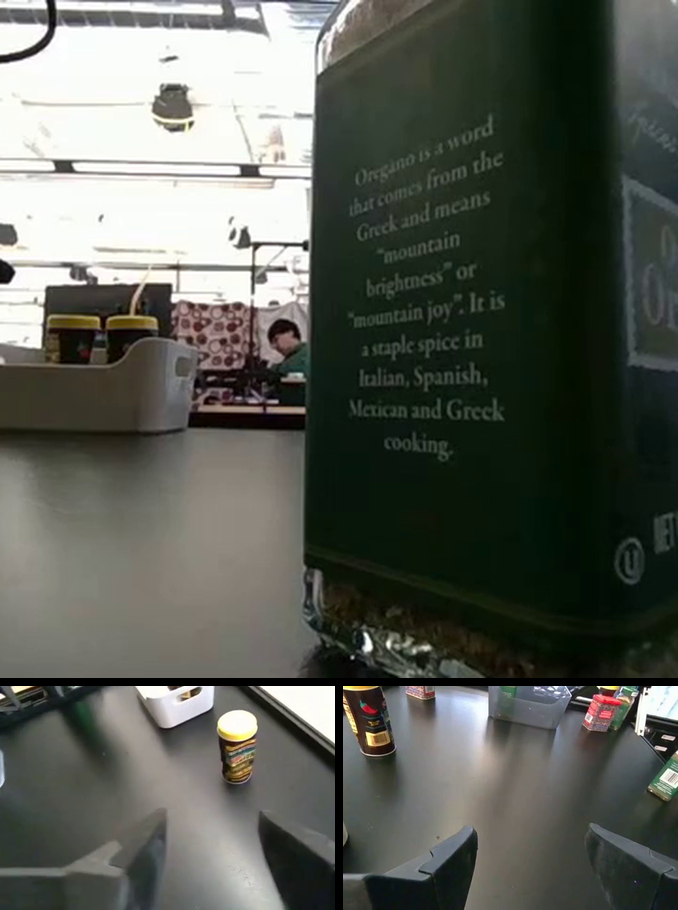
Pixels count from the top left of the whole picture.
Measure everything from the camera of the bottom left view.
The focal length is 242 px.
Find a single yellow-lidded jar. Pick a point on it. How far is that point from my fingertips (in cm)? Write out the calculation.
Where the fingertips would meet: pixel (215, 819), depth ≈ 10.9 cm
Single yellow-lidded jar: pixel (236, 746), depth ≈ 32.6 cm
Ahead = object depth − fingertip depth = 32.6 − 10.9 = 21.7 cm
Right of the fingertips ≈ 5.0 cm
Down from the fingertips ≈ -6.1 cm
Total distance = √(ahead² + right² + down²) = √(21.7² + 5.0² + (-6.1)²) = 23.1 cm
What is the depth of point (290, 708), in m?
0.470
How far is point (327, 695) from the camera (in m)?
1.653
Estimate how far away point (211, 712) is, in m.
0.513
